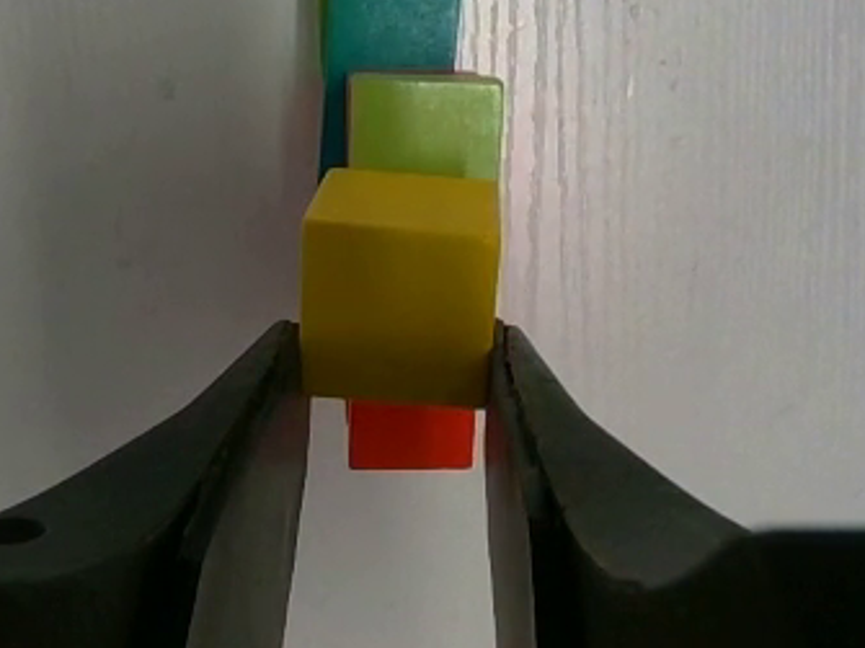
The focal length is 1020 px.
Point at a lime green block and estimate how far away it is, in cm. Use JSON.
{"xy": [424, 125], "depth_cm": 15.9}
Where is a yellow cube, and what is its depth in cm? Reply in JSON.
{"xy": [398, 277], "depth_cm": 12.9}
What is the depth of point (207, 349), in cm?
24.1
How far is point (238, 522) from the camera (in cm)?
8.8
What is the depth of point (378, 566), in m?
0.259
